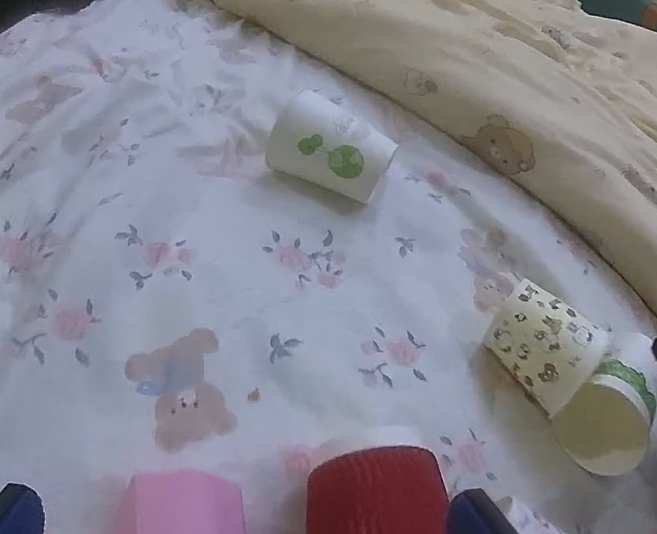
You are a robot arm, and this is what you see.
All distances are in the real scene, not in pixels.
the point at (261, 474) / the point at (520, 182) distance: 0.339 meters
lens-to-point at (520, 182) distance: 0.411 meters
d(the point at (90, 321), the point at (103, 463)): 0.080 meters
